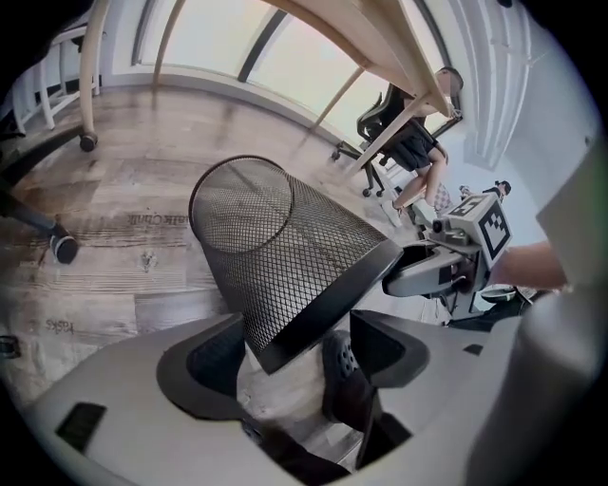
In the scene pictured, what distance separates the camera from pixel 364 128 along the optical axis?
0.890m

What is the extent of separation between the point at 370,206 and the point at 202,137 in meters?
1.106

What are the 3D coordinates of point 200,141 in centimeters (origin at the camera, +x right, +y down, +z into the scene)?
(-37.1, -37.7, 40.0)

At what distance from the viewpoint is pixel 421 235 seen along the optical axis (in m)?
1.973

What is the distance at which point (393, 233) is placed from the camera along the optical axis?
3.637 feet

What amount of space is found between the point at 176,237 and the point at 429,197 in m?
1.400

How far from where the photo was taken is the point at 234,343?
0.064 m

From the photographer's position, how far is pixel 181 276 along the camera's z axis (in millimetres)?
248

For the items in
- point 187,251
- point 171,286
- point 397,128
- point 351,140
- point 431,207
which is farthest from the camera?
point 351,140

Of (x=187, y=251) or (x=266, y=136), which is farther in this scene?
(x=266, y=136)

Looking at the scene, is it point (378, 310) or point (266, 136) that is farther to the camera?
point (266, 136)

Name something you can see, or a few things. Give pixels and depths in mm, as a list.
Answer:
- black perforated shoe (341, 366): 292 mm

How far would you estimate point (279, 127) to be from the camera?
77.1cm

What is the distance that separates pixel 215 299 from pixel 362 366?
30.7cm

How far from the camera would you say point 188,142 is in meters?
0.368

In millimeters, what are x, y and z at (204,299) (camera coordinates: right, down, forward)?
(-204, 121, 259)

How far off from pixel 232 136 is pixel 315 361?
88.1 centimetres

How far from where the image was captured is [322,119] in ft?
3.143
